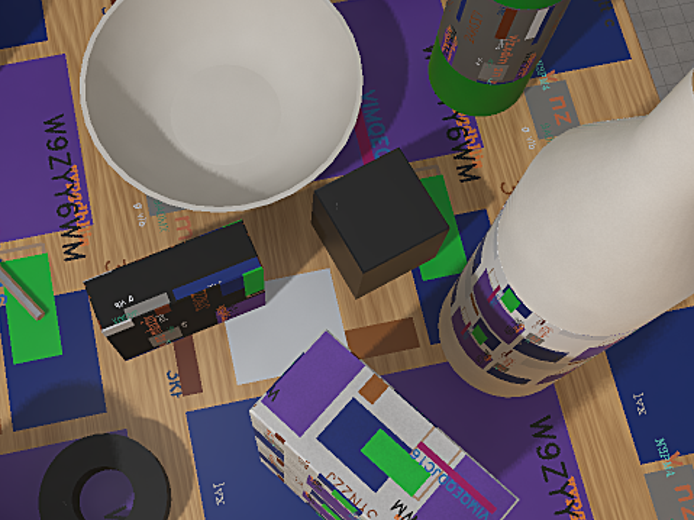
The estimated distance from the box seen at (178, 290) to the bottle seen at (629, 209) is 0.226 m.
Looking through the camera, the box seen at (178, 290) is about 0.452 m away.
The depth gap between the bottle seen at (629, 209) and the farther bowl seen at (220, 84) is 0.253 m.
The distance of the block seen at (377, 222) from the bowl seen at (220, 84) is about 0.145 m.
